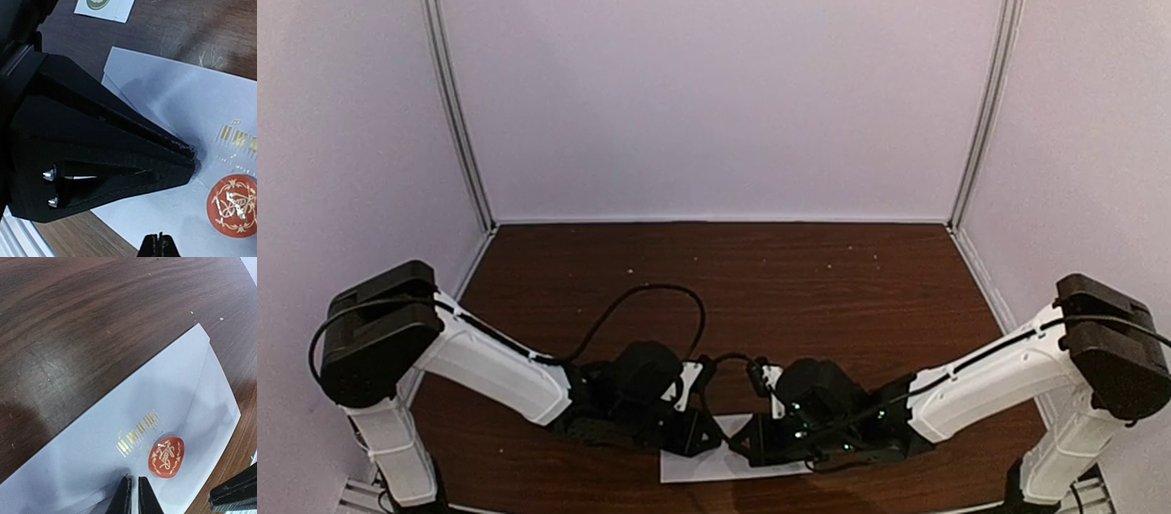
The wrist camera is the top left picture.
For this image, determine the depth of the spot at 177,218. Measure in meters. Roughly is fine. approximately 0.14m
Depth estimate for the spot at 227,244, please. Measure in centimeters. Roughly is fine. approximately 12cm
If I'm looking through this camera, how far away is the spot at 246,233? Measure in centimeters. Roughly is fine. approximately 11cm
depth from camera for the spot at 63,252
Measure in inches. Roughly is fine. approximately 8in
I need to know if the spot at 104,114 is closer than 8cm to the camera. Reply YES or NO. NO
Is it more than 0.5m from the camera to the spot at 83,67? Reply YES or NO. NO
